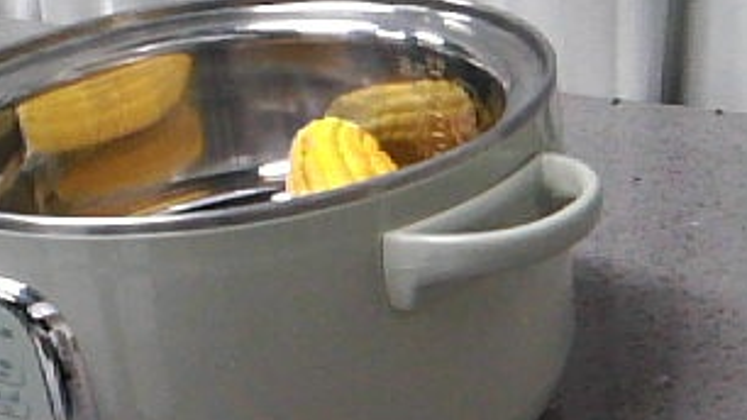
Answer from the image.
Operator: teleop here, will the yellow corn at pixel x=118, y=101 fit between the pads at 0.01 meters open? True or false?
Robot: false
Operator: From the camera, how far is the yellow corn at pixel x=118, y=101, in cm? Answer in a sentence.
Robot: In this image, the depth of the yellow corn at pixel x=118, y=101 is roughly 50.8 centimeters.
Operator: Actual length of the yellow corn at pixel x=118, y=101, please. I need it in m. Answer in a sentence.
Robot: Based on the photo, the length of the yellow corn at pixel x=118, y=101 is estimated at 0.077 meters.
